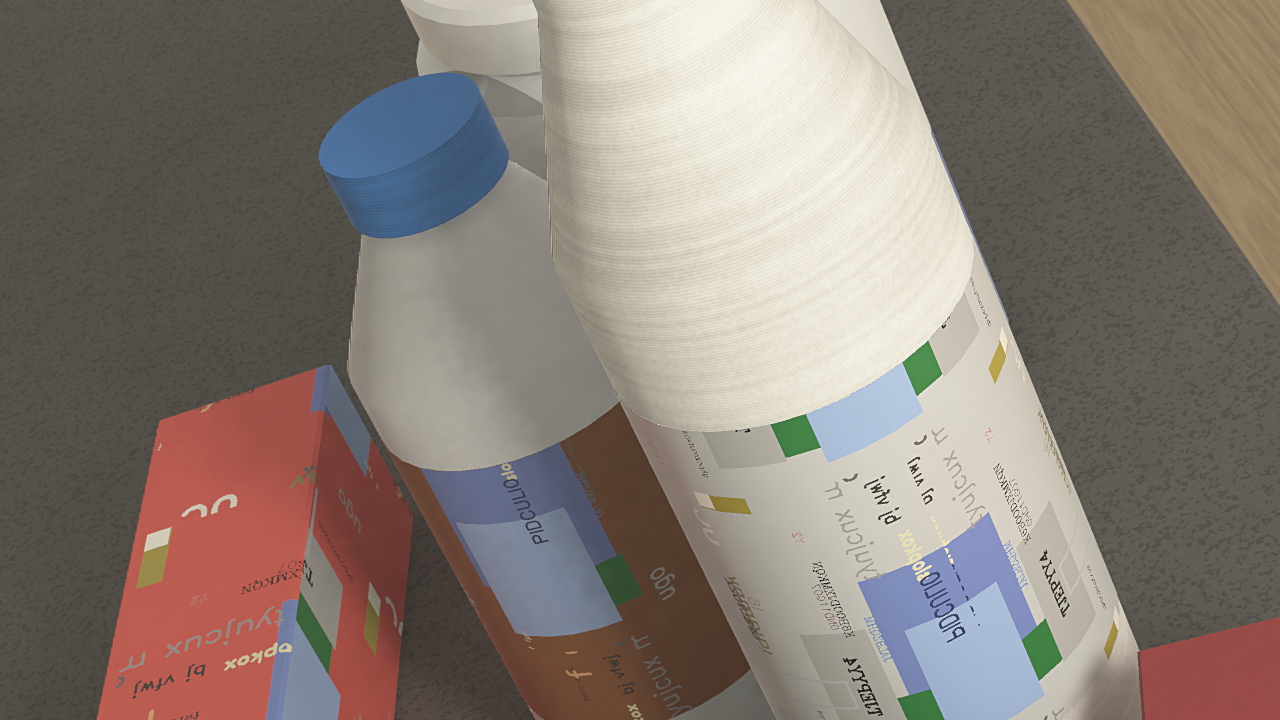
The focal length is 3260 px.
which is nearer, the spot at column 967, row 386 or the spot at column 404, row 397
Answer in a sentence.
Of the spot at column 967, row 386 and the spot at column 404, row 397, the camera is closer to the spot at column 967, row 386.

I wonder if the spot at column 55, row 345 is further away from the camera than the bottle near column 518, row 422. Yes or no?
yes

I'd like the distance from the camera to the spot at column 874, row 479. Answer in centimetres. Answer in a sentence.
From where the picture was taken, the spot at column 874, row 479 is about 48.5 cm away.

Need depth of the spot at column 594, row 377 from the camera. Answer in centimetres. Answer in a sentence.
The spot at column 594, row 377 sits 56.0 cm from the camera.

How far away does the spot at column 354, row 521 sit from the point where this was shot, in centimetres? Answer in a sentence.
In this image, the depth of the spot at column 354, row 521 is roughly 66.8 cm.

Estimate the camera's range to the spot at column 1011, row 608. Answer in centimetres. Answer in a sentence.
The spot at column 1011, row 608 has a depth from the camera of 50.5 cm.

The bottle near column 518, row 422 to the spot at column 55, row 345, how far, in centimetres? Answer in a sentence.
Taking depth into account, the bottle near column 518, row 422 and the spot at column 55, row 345 are 30.4 cm apart.

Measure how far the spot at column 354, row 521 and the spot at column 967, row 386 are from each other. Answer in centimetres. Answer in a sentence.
The direct distance between the spot at column 354, row 521 and the spot at column 967, row 386 works out to 21.1 cm.

